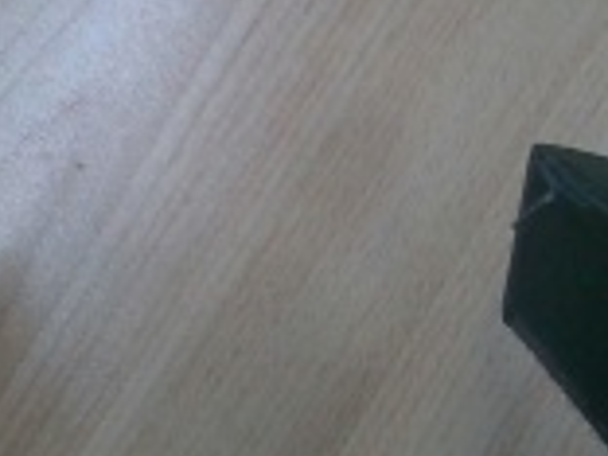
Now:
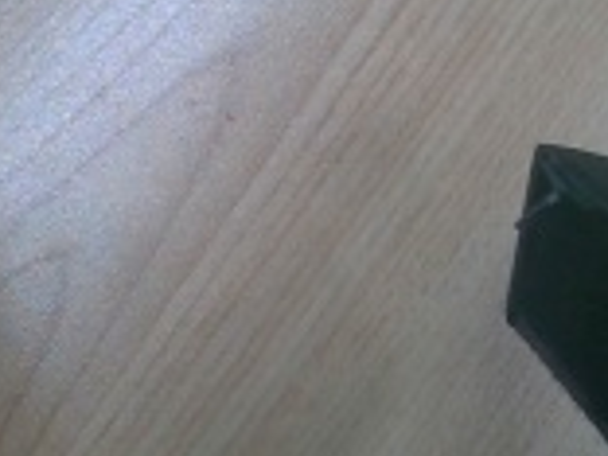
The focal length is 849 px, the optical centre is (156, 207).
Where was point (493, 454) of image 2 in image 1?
out of view
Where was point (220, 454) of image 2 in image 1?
out of view
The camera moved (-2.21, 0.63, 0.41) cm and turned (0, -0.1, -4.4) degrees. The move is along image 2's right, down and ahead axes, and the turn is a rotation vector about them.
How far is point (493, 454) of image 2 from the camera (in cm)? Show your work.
Same point in image 1: out of view, so can't triangulate
Depth ≈ 11.7 cm
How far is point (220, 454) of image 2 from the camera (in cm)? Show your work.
Same point in image 1: out of view, so can't triangulate
Depth ≈ 11.6 cm
